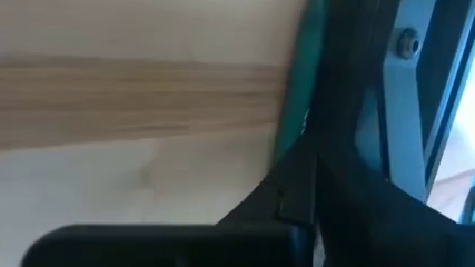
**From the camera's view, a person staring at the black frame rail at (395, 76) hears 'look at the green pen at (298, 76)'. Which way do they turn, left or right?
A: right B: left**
B

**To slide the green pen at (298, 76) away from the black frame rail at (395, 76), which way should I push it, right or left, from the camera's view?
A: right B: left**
B

